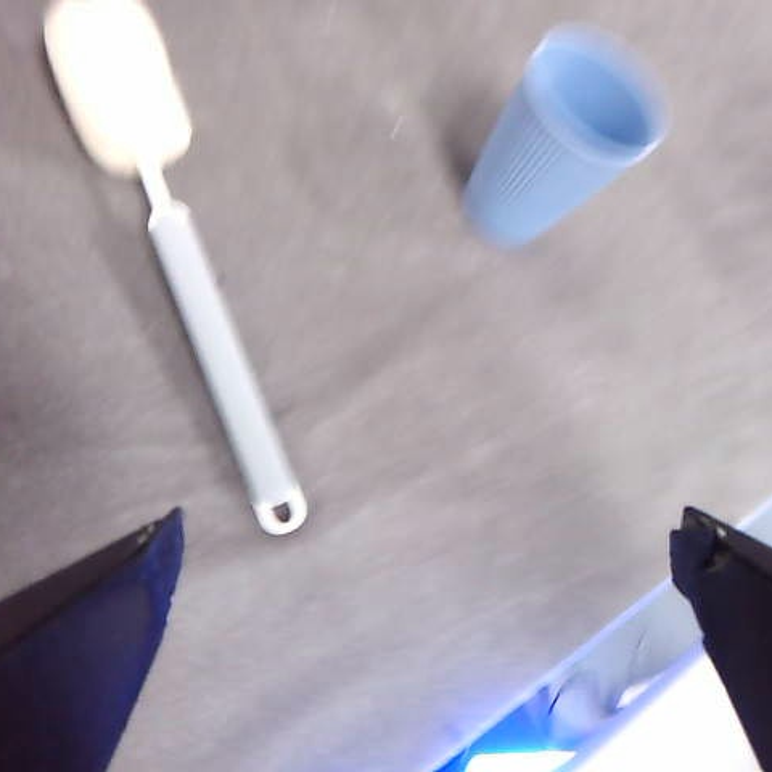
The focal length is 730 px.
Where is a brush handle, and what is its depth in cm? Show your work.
Location: (275, 491)
Opposite edges: (165, 204), (289, 530)
Size in the image = √((289 - 165)² + (530 - 204)²) = 349 px
Actual size ≈ 16.9 cm
Depth = focal length × actual size / size in the image = 730 × 16.9 / 349 = 35.3 cm
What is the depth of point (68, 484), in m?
0.307
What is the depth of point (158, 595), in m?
0.119
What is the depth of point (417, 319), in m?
0.415
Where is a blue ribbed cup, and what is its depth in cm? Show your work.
Location: (583, 116)
Opposite edges: (515, 89), (593, 194)
Size in the image = √((593 - 515)² + (194 - 89)²) = 131 px
Actual size ≈ 7.0 cm
Depth = focal length × actual size / size in the image = 730 × 7.0 / 131 = 39.0 cm
